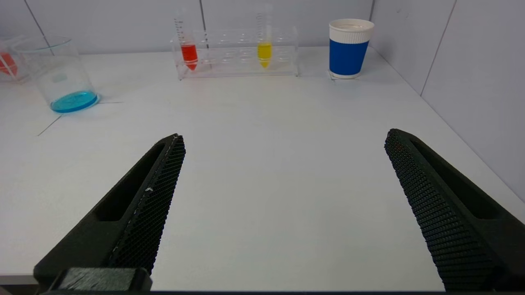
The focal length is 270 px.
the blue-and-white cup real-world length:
4.2 inches.
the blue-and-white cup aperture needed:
2.5 inches.
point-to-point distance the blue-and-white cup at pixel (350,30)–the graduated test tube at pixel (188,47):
11.9 inches.
